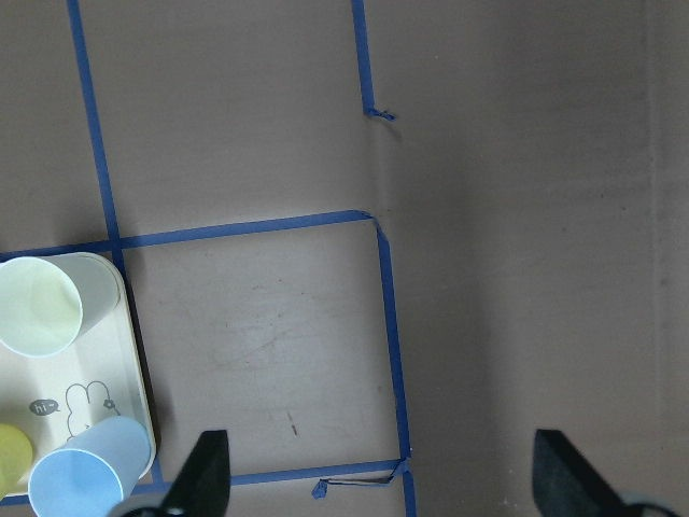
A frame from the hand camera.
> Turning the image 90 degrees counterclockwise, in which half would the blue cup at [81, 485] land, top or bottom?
bottom
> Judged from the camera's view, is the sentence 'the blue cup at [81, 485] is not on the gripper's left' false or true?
false
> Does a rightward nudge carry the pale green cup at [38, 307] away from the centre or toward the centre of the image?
toward the centre
